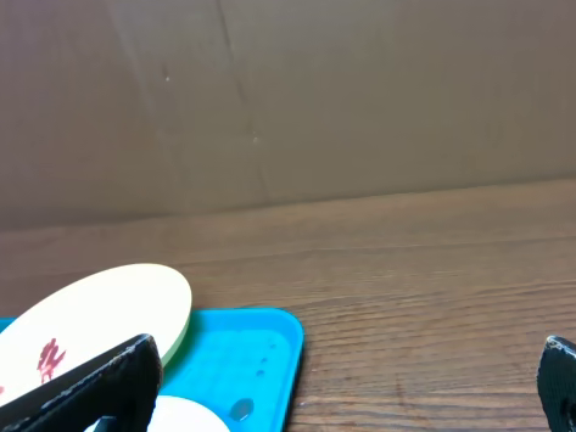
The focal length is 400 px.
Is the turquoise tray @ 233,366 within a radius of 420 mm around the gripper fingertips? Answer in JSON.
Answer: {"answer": true}
